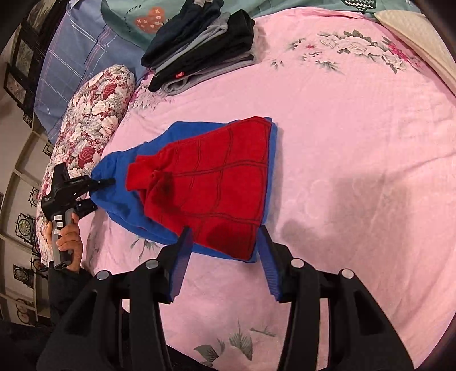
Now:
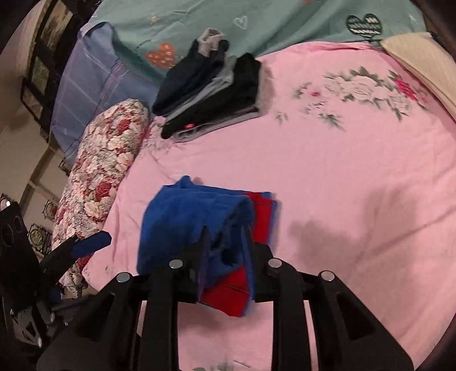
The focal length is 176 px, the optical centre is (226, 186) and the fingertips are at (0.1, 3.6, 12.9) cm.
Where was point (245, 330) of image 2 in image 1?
[261, 283]
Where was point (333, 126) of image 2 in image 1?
[330, 70]
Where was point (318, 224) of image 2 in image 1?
[325, 154]
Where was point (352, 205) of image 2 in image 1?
[358, 137]
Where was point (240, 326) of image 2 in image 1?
[254, 278]
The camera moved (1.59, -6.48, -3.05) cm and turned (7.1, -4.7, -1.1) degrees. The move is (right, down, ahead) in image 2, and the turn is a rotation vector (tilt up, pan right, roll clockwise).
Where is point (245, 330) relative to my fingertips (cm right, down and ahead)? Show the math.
Same point in image 1: (261, 283)
Lens distortion: too large to triangulate
Estimated depth ≈ 15.1 cm
Right of the camera ≈ 2.3 cm
Down from the camera ≈ 16.6 cm
From the fingertips = (right, down, depth) - fingertips = (2.3, 16.6, 15.1) - (0.1, 3.6, 12.9) = (2.2, 13.0, 2.2) cm
Between the fingers? no
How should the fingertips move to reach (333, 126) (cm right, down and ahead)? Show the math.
Same point in image 1: (330, 70)
Lens distortion: too large to triangulate
Estimated depth ≈ 25.4 cm
Right of the camera ≈ 18.8 cm
Down from the camera ≈ -10.5 cm
From the fingertips = (right, down, depth) - fingertips = (18.8, -10.5, 25.4) - (0.1, 3.6, 12.9) = (18.7, -14.1, 12.5) cm
Between the fingers? no
